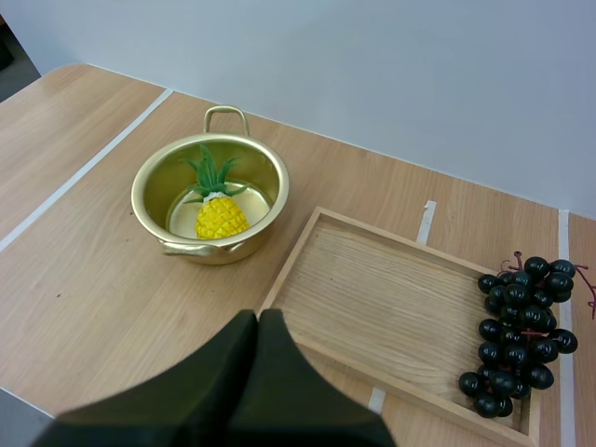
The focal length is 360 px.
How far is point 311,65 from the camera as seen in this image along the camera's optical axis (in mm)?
462

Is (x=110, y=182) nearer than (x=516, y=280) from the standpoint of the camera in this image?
No

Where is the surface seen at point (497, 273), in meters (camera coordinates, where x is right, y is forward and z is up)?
(0.213, 0.389, -0.051)

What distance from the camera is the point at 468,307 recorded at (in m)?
0.380

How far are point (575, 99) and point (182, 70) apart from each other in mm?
515

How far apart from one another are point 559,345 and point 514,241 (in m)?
0.161

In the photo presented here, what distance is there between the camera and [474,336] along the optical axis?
1.187 feet

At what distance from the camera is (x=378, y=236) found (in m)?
0.415

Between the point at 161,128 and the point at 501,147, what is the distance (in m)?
0.470

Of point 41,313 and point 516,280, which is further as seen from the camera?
point 41,313

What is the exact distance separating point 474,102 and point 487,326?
24.8 cm

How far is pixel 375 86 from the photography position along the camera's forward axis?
0.447 meters

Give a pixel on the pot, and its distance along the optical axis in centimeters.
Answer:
(150, 185), 39.8 centimeters

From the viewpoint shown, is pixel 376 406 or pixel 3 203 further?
pixel 3 203

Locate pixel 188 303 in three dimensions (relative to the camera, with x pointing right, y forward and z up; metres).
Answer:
(-0.119, 0.382, -0.081)

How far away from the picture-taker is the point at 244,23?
0.455 meters

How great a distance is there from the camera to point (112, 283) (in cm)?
39.2

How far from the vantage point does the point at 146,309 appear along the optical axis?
0.376m
